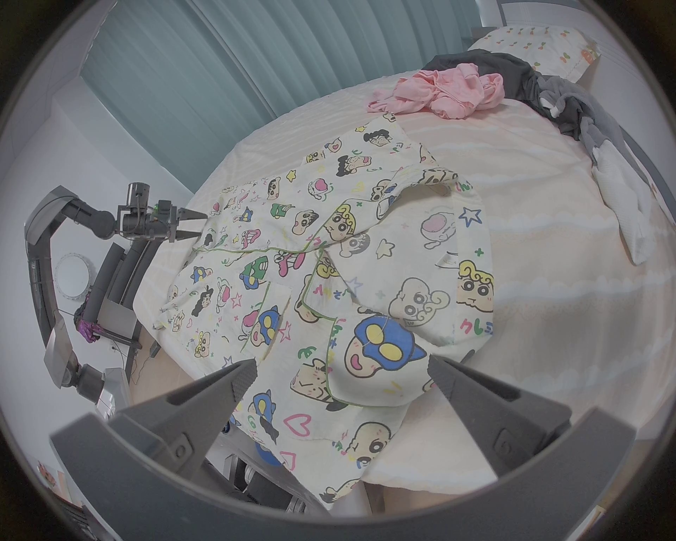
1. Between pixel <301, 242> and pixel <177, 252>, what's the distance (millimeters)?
Around 582 millimeters.
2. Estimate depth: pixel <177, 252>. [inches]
Around 19.8 inches.
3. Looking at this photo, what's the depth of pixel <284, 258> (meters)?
Estimated at 0.225 meters.
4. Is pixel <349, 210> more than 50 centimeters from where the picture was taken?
No.
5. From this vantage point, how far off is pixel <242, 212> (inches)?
Maybe 14.2 inches.
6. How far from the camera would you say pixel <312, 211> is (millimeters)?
It's 248 millimeters away.
